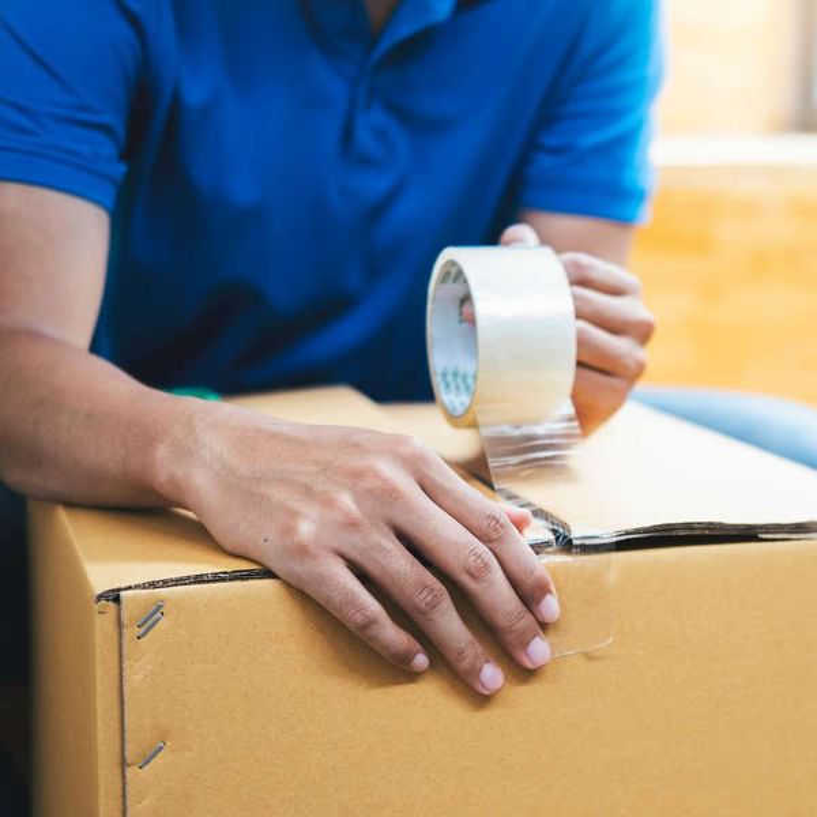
Prompt: How wide is the clear tape at (522, 406) from the gripper's point of view in inches? Tell me briefly.
Response: Best guess: 2.2 inches.

